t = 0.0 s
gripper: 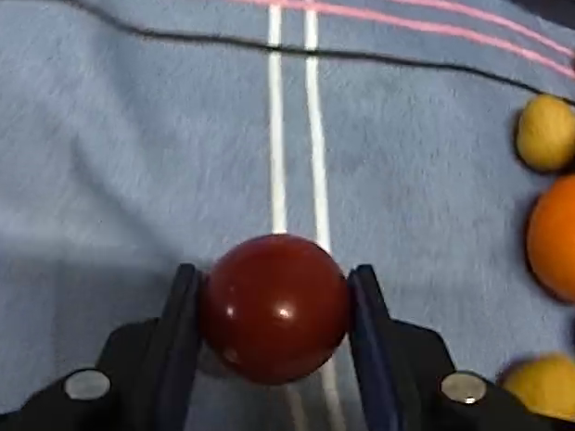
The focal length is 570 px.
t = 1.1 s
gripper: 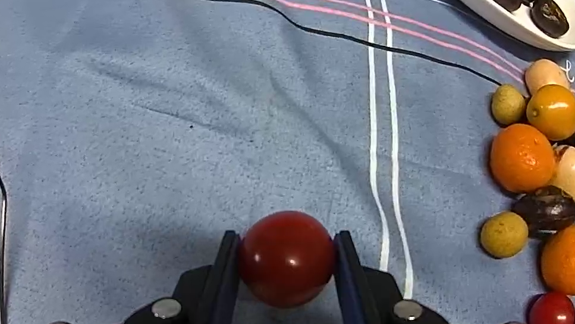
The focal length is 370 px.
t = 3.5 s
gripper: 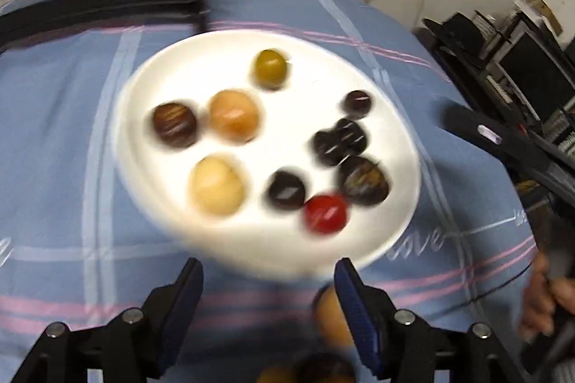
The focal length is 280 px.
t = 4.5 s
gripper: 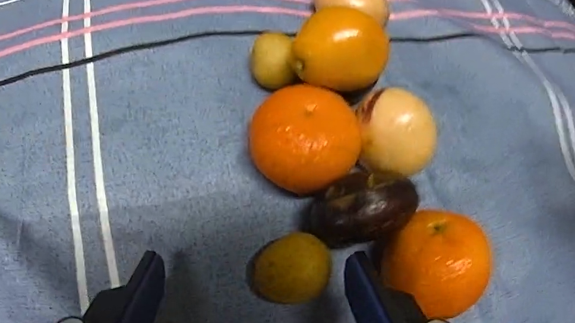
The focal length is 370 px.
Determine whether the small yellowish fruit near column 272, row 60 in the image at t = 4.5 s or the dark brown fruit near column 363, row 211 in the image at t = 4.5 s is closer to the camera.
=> the dark brown fruit
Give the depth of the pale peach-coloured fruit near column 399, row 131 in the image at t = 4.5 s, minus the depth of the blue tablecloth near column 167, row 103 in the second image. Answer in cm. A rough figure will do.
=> -4 cm
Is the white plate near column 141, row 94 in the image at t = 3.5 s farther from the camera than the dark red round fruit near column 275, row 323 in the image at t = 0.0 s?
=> yes
